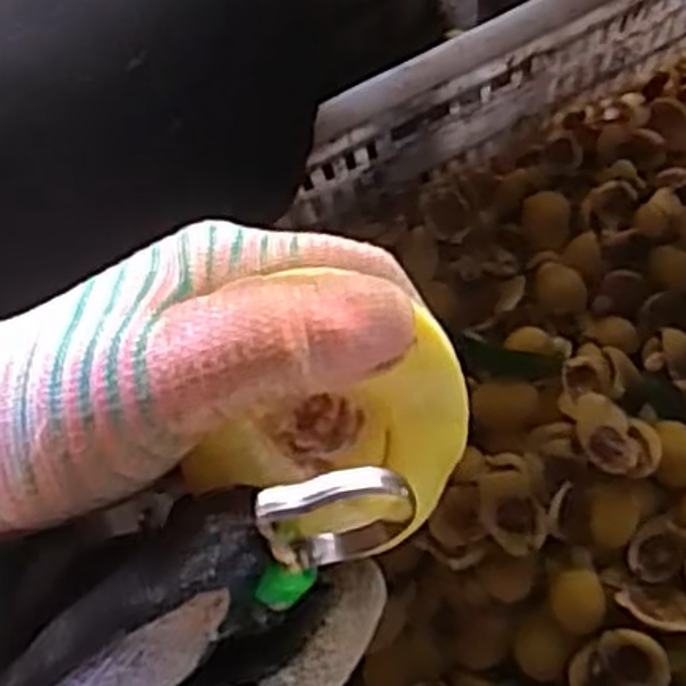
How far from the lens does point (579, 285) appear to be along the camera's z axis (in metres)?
0.580

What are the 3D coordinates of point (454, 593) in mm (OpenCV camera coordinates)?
(61, 132, 555)

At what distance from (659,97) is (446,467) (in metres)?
0.455

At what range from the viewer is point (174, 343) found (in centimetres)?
21.4

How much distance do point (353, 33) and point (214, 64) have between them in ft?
1.098

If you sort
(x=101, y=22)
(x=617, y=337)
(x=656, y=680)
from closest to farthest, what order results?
(x=101, y=22)
(x=656, y=680)
(x=617, y=337)

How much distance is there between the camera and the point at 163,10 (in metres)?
0.397

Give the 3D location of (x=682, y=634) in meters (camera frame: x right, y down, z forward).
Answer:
(0.174, 0.147, 0.519)

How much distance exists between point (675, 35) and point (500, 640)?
0.370 meters

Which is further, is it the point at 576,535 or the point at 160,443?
the point at 576,535

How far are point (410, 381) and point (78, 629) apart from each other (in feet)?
0.284

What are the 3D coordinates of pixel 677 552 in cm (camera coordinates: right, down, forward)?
(17.9, 11.0, 53.7)

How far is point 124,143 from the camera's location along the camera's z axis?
1.258 ft

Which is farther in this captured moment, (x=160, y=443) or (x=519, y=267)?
(x=519, y=267)

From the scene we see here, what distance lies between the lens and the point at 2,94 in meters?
0.382

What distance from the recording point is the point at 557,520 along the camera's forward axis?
1.714 feet

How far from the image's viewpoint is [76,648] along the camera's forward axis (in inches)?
8.81

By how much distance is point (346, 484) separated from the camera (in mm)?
208

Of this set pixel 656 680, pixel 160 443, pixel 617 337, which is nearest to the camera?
pixel 160 443

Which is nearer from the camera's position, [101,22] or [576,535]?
[101,22]

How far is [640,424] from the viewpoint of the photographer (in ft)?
1.768

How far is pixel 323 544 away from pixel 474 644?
347 millimetres

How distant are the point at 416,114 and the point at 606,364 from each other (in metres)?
0.174
